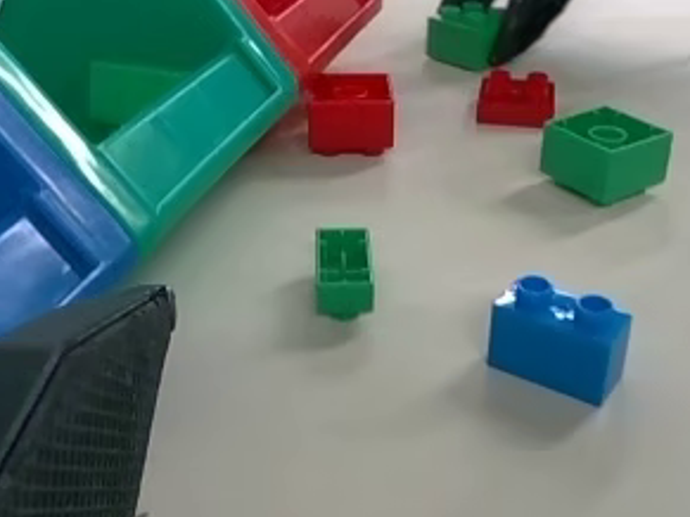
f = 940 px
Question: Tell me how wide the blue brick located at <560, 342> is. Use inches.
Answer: 1.0in

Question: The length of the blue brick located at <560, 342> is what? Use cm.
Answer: My estimate is 3.5cm.

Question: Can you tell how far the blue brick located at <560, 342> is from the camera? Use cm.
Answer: Around 23.4cm.

